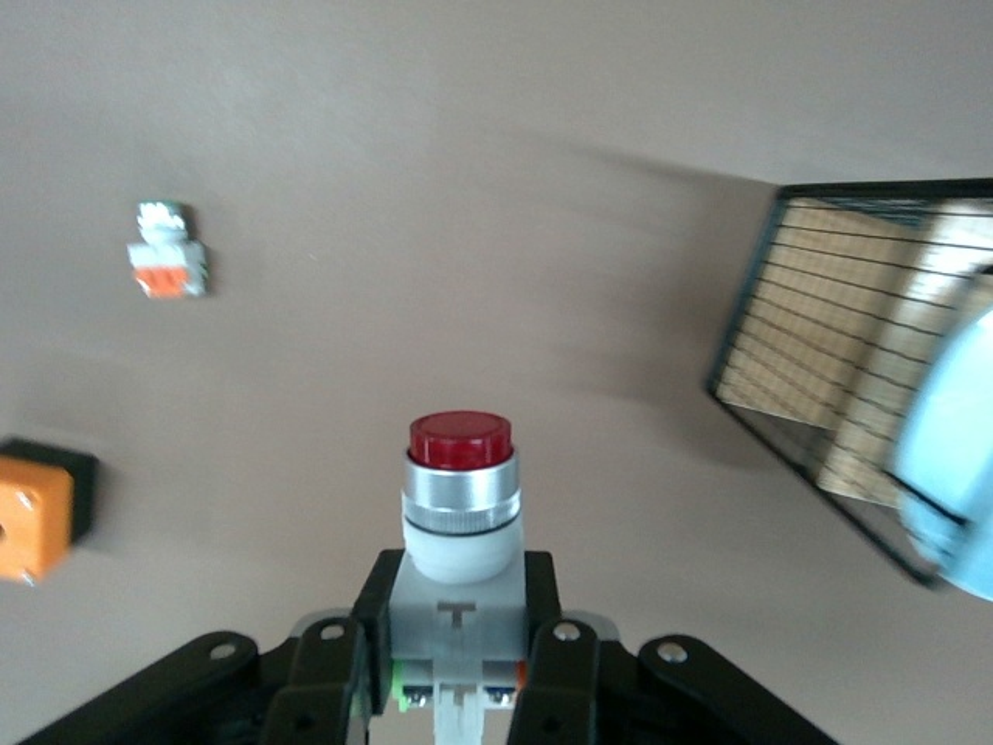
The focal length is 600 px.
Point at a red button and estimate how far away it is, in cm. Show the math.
Pixel: (450, 441)
Opposite edges: (410, 440), (511, 440)
Size in the image = 511 - 410 = 101 px
Physical size ≈ 2.3 cm
Distance = focal length · physical size / size in the image = 600 · 2.3 / 101 = 13.7 cm
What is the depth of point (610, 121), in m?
0.407
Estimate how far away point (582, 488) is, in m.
0.488
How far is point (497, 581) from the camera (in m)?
0.138
